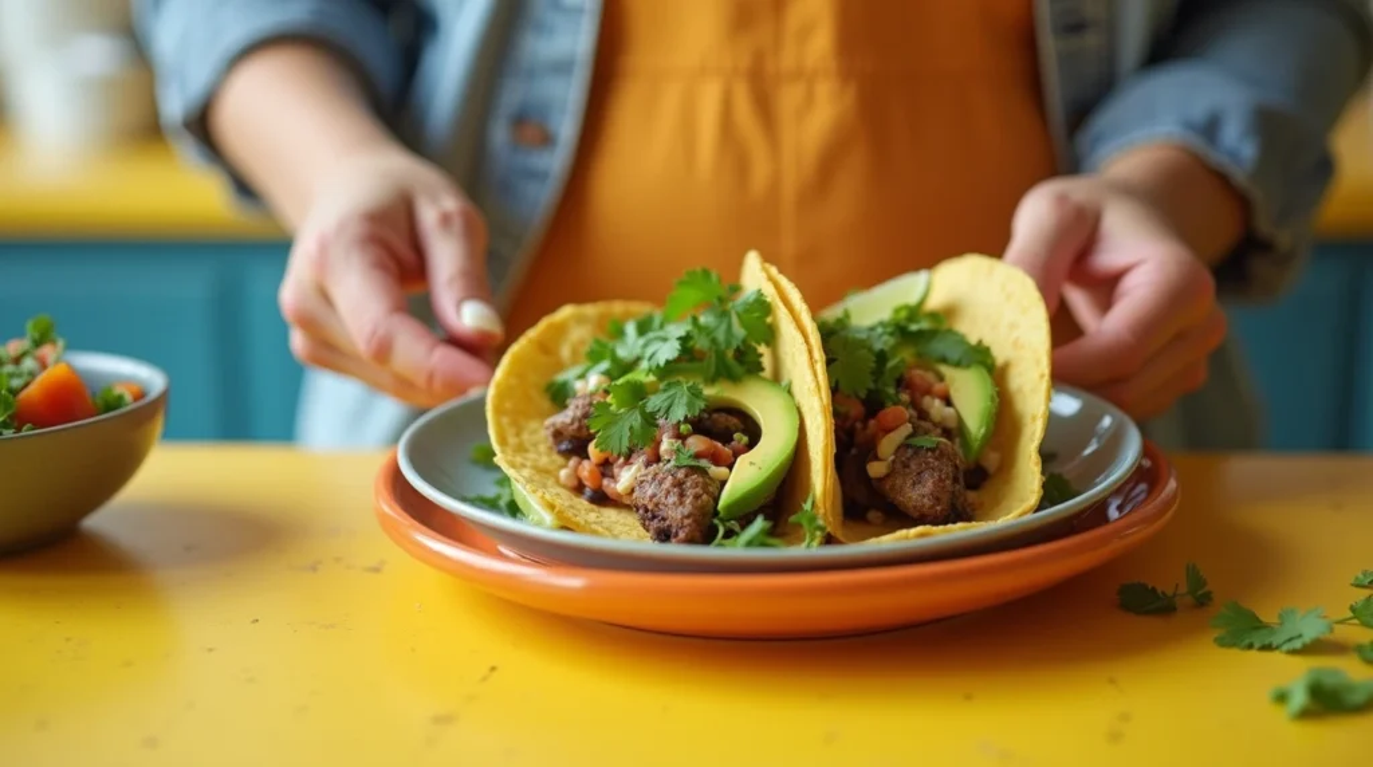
In the real world, the longest dimension of the gray rimmed plate located at (1067, 452) is about 0.27 metres.
The length of the orange platter is about 0.25 metres.
From where the picture was taken, the gray rimmed plate located at (1067, 452) is about 0.85 metres away.
